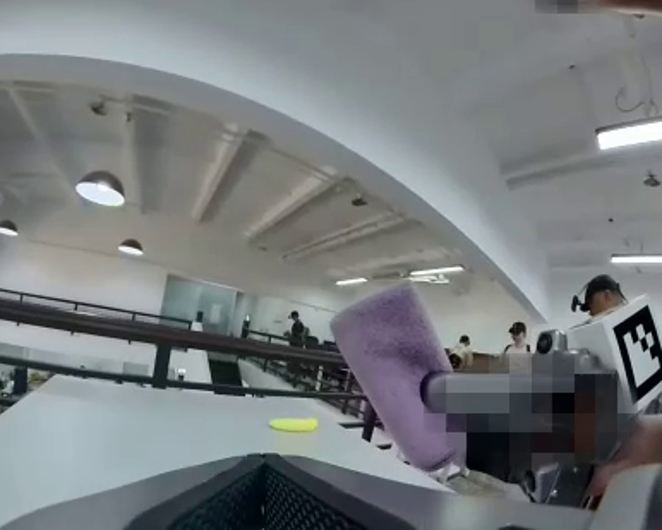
How far does the cloth located at (400, 374) lie from the point of view of this shot (mm)? Number only.
165
Compute the depth difference, the spot at (263, 323) minus the spot at (326, 131). [mm] Number only.
5004
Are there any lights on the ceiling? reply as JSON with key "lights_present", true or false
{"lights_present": true}
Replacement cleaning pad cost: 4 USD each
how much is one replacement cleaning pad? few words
4 USD
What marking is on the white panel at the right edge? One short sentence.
It has a black and white square marker pattern, like a fiducial tag.
How long would a straight line from the spot at (263, 323) to the cloth located at (400, 374) be (mm)? Number only.
6802
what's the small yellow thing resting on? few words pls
a white tabletop
Depth reading at the spot at (167, 335) (mm)? Number only.
860
